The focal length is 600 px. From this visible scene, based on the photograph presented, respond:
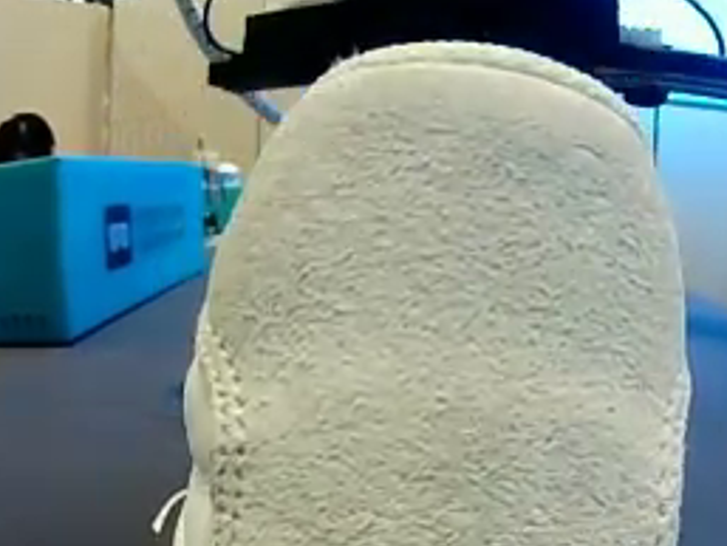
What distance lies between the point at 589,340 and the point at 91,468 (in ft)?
0.720

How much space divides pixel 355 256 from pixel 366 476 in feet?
0.094

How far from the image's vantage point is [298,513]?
0.073m

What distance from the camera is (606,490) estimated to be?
70mm

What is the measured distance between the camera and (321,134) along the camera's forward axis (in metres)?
0.083

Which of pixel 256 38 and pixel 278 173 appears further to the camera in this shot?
pixel 256 38

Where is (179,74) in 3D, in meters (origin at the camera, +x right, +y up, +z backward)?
(-0.831, 0.922, -2.540)

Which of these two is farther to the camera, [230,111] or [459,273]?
[230,111]

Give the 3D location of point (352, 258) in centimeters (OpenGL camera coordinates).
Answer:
(-0.2, 0.2, -7.9)

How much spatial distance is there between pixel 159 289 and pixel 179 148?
2.143m

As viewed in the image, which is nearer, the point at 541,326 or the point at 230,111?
the point at 541,326

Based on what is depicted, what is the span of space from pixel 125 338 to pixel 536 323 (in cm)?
41.4

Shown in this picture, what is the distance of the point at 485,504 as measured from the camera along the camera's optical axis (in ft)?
0.230

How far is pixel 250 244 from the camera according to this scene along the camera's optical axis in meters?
0.083

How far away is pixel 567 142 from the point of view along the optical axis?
0.260ft

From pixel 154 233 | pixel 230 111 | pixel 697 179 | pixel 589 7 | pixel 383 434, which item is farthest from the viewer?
pixel 230 111

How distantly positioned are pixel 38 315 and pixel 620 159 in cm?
43.8

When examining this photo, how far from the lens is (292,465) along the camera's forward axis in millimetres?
75

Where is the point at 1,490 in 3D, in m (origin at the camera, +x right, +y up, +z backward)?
(-0.149, -0.080, -0.199)

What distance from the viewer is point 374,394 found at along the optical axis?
7.5 centimetres

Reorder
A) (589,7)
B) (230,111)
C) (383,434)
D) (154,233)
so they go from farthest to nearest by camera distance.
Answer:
(230,111) → (154,233) → (589,7) → (383,434)

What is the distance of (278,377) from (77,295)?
0.408m

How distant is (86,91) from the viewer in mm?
2556
